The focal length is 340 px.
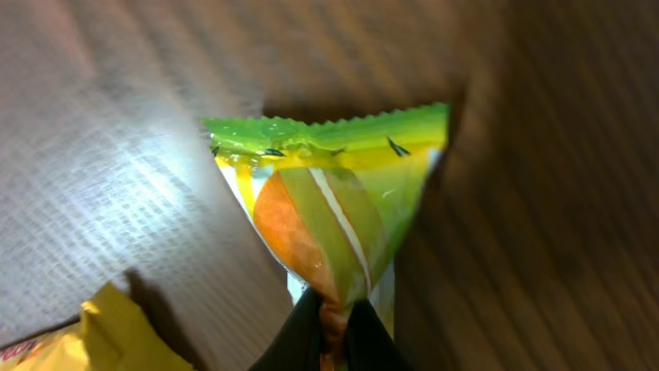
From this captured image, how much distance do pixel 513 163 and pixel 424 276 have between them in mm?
46

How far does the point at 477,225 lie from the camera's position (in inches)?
4.28

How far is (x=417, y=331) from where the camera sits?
0.382 feet

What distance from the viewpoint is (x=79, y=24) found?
9.3 centimetres

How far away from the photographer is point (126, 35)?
9.4 cm

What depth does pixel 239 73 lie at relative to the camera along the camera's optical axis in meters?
0.097

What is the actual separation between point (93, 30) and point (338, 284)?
3.84 inches

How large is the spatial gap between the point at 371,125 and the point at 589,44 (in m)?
0.070

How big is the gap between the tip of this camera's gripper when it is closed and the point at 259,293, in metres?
0.029

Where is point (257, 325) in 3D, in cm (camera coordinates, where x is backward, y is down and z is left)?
(-11.5, 4.8, 2.6)

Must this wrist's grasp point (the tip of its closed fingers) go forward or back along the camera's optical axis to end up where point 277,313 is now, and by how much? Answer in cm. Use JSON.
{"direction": "forward", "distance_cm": 1.8}

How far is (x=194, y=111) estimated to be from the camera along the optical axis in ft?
0.325

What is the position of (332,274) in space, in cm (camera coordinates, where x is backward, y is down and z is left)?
(-7.9, 2.1, 0.0)

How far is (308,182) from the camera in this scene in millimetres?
83

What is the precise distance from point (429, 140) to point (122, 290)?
10.9cm

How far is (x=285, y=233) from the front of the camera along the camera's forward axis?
0.083 meters

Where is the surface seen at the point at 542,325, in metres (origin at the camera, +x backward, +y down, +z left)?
(-0.117, 0.049, -0.074)

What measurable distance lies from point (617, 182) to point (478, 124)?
51 mm

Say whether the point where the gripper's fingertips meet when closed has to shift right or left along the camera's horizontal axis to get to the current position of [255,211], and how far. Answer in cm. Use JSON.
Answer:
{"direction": "left", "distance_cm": 1.9}

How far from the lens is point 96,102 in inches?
3.85

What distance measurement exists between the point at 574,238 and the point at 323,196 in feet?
0.292

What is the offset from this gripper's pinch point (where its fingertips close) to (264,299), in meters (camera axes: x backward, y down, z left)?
(-0.017, 0.004, 0.022)
